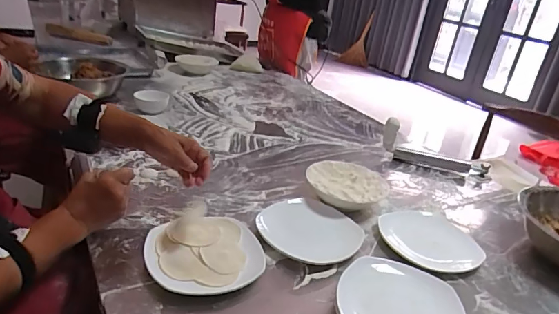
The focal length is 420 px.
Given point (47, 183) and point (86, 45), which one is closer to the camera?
point (47, 183)

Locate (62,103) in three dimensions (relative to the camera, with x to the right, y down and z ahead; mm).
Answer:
(-398, -98, 762)

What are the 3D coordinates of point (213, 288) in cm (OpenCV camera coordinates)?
(-9.5, 18.9, 59.8)

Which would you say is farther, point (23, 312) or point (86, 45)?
point (86, 45)

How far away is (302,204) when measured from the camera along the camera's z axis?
805 millimetres

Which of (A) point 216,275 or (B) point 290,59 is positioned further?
(B) point 290,59

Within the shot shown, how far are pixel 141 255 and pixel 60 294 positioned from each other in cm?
13.6

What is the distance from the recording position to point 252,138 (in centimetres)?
113.6

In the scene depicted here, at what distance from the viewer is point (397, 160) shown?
112.3cm

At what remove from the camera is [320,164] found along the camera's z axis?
92.4 centimetres

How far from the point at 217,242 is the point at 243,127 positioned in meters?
0.564

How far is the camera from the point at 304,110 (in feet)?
4.556

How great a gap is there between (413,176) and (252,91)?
721mm

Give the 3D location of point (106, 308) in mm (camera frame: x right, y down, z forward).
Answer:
(-232, 204, 557)

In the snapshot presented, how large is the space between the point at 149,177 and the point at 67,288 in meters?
0.270

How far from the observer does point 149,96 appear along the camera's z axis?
3.980ft

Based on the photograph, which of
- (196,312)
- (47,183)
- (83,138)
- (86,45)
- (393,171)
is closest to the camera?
(196,312)

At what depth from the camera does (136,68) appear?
1.608 meters

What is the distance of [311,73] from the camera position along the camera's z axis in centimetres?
189.6

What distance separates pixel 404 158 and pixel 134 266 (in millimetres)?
766

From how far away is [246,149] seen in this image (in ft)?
3.493

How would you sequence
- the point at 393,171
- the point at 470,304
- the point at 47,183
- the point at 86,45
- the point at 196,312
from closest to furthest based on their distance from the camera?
the point at 196,312 → the point at 470,304 → the point at 393,171 → the point at 47,183 → the point at 86,45

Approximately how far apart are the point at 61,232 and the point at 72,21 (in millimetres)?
1665
